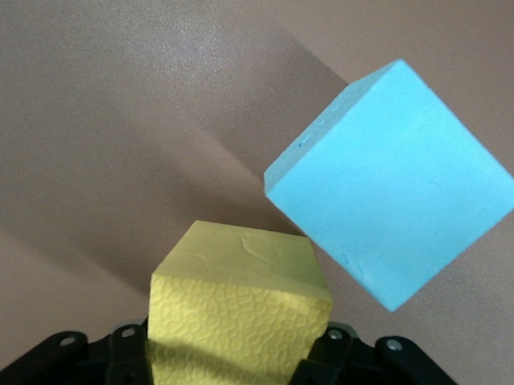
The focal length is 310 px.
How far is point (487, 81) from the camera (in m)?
0.15
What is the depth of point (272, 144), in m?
0.15
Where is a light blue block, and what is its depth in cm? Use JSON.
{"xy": [386, 180], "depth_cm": 9.4}
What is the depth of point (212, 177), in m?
0.16
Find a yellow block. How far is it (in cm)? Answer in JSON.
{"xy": [242, 300], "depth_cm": 10.1}
